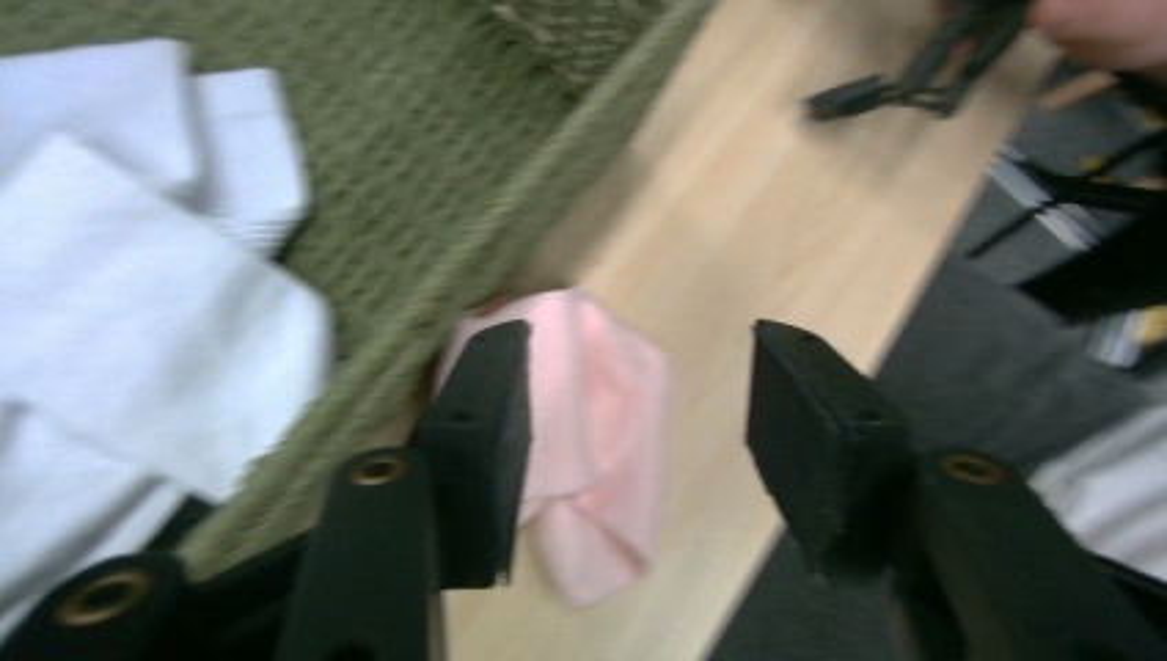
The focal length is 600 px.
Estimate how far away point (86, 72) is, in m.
0.220
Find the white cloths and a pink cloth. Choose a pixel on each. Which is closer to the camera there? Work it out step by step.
White cloths: at (141, 315), depth ~ 20.4 cm
Pink cloth: at (606, 414), depth ~ 27.7 cm
Depths: 20.4 < 27.7
Answer: white cloths
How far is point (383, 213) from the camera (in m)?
0.258
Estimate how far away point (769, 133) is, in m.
0.324
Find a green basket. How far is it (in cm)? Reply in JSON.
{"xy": [455, 207], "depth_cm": 26.6}
